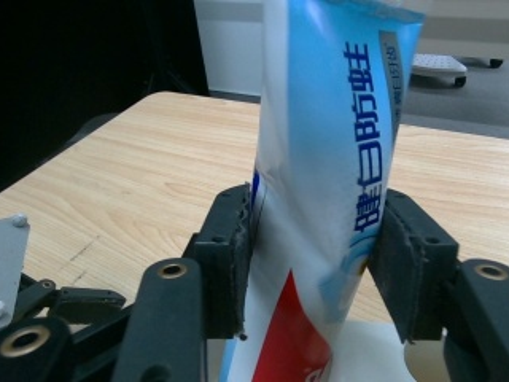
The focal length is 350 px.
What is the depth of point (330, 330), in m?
0.09
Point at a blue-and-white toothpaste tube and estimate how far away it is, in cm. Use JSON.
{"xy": [339, 48], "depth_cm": 6.9}
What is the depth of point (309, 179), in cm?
7.7
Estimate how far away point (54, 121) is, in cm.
130.0
